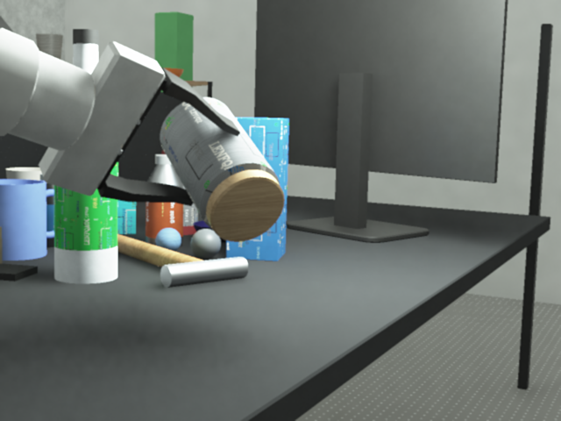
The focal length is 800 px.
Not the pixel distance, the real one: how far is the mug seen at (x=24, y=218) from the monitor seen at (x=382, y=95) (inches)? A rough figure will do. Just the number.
25
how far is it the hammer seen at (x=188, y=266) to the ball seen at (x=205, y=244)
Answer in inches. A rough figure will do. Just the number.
6
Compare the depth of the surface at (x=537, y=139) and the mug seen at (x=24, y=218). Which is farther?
surface at (x=537, y=139)
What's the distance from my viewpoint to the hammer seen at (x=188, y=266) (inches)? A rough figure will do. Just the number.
38
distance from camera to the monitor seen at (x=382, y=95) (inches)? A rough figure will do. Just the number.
54
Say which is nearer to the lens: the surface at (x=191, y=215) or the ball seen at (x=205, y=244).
ball seen at (x=205, y=244)
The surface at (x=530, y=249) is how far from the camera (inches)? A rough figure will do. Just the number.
111
